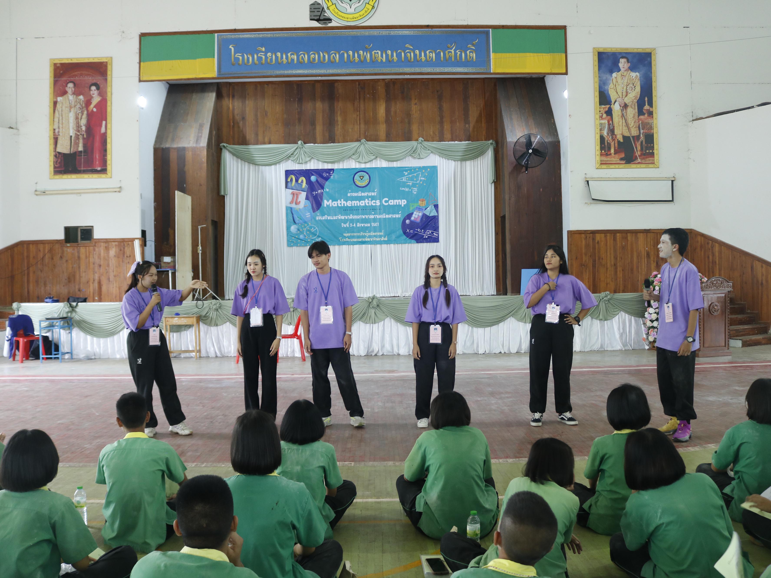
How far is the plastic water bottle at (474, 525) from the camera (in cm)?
222.7
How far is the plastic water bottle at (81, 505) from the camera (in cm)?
260.0
